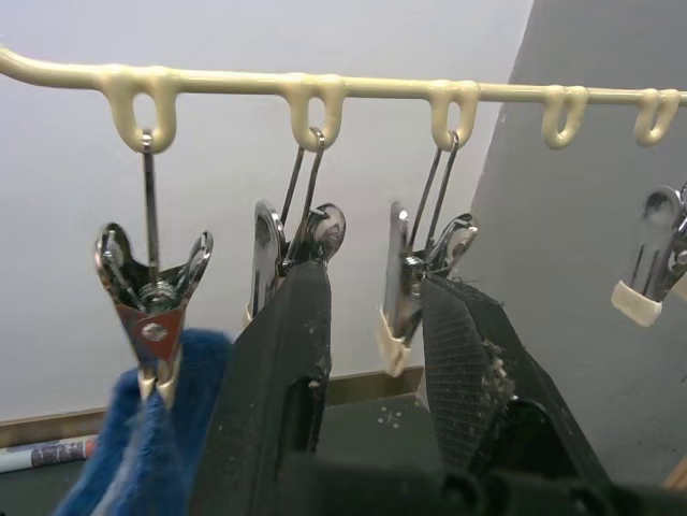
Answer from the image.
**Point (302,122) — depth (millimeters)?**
Estimated at 145 mm.

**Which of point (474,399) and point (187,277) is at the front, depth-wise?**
The closer one is point (474,399).

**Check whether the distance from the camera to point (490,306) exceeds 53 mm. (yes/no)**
Yes.

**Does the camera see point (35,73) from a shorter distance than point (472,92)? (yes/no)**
Yes.

